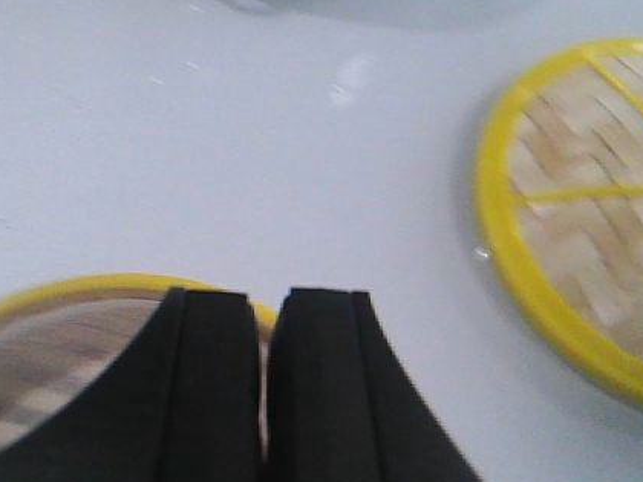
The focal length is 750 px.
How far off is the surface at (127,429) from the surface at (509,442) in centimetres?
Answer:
34.1 cm
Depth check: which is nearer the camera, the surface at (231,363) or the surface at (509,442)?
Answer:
the surface at (231,363)
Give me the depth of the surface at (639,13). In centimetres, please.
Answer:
51.1 cm
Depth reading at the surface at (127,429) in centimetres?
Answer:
7.8 cm
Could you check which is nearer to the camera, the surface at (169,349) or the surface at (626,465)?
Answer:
the surface at (169,349)
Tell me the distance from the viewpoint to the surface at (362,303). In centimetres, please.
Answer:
11.0 cm
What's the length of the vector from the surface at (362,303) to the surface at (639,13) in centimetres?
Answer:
47.9 cm
